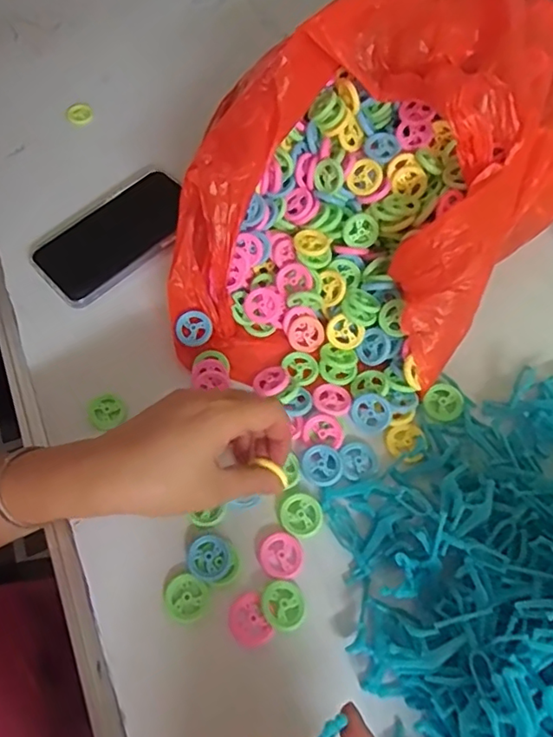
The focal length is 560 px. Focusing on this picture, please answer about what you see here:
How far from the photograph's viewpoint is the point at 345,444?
438 millimetres

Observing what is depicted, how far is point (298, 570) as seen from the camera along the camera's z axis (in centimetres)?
39.8

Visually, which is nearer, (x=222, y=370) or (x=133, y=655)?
(x=133, y=655)

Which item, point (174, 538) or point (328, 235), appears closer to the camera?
point (174, 538)

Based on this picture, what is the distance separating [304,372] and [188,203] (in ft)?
0.54

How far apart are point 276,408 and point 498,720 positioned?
7.51 inches

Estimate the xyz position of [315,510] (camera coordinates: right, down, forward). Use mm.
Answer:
(25, 97, 411)

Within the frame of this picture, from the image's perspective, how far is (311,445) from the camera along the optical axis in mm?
434

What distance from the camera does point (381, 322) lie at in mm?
461

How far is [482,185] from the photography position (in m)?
0.42

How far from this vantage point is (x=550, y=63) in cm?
46.8

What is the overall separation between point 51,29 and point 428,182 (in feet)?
1.93

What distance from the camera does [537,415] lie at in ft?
1.44

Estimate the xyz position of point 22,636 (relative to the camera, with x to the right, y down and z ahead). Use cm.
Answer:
(-19.8, 20.6, 43.1)

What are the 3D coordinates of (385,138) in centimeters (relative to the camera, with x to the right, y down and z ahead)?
(9.1, -19.8, 48.3)

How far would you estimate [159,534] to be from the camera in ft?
1.32

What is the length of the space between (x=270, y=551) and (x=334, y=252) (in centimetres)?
24.2

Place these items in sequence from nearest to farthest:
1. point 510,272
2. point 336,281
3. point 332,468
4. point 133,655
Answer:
point 133,655 < point 332,468 < point 336,281 < point 510,272

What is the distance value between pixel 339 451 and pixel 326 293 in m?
0.13

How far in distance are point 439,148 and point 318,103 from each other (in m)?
0.11

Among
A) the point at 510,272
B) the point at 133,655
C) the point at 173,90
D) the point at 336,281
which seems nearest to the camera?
the point at 133,655

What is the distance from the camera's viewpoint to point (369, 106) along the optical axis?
0.47 meters
